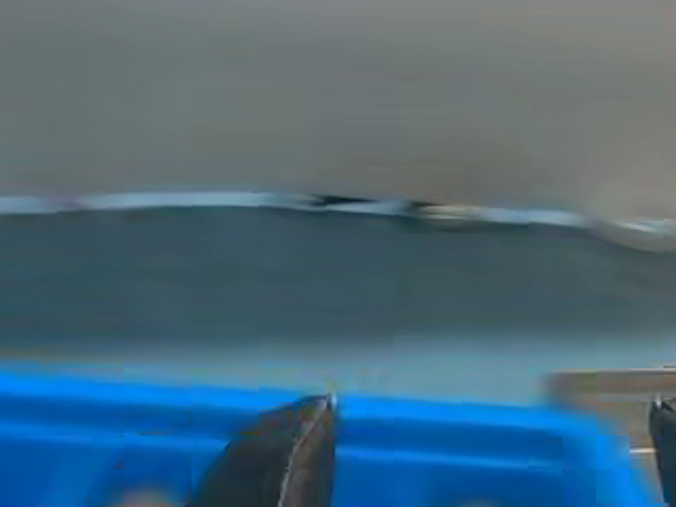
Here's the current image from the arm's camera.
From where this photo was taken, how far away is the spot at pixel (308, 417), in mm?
91
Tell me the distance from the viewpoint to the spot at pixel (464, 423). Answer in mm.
257
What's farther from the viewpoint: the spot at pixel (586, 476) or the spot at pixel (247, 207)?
spot at pixel (247, 207)
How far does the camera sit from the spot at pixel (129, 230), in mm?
595
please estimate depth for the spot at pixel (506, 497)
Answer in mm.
250
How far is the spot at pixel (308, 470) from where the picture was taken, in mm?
81
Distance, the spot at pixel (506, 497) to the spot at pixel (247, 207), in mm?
446
